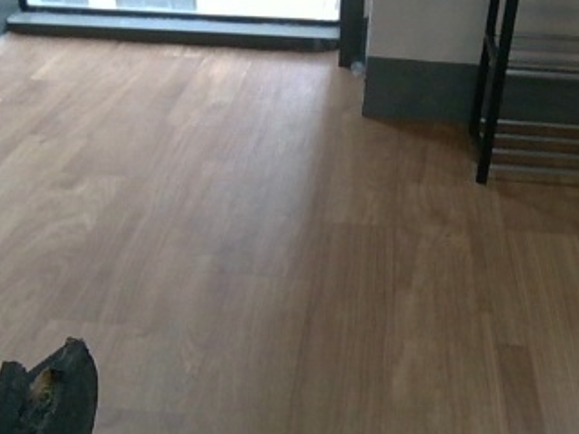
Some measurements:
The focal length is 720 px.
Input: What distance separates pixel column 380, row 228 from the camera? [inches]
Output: approx. 40.5 in
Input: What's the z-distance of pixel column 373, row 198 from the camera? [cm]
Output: approx. 110.5 cm
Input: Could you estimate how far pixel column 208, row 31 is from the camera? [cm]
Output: approx. 170.7 cm
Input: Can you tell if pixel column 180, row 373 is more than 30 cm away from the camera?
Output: yes
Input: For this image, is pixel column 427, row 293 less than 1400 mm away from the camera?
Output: yes
